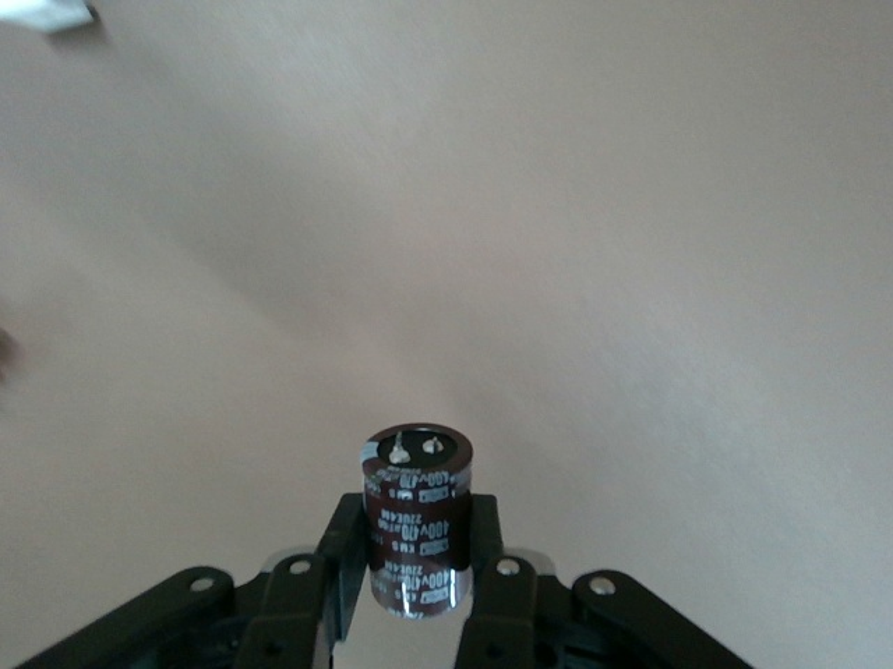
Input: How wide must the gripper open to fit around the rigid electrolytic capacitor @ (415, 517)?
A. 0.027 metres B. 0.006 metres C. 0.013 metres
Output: A
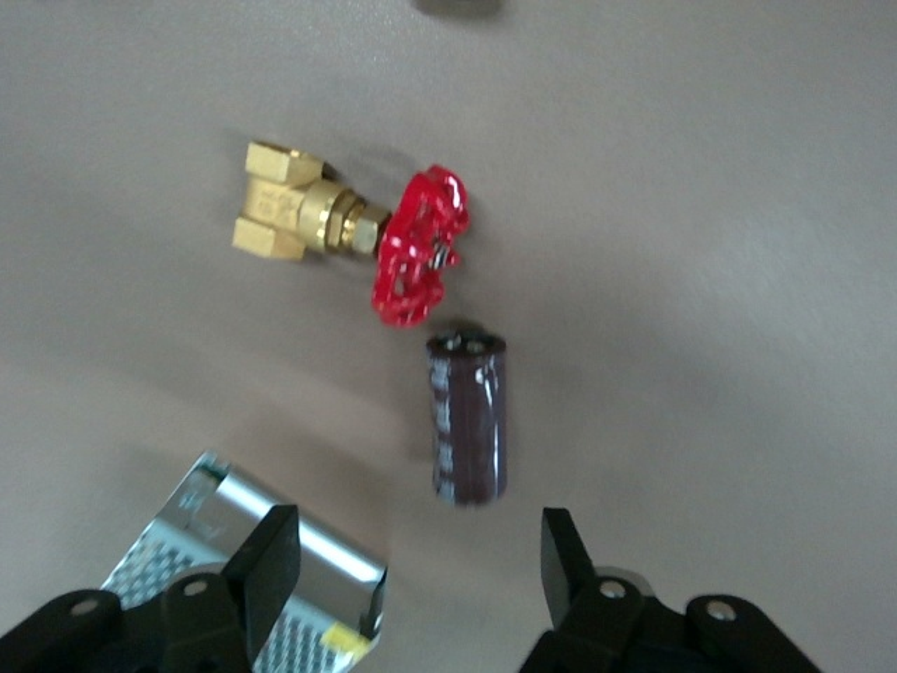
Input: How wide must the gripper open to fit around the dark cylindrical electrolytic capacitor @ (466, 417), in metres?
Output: 0.027 metres
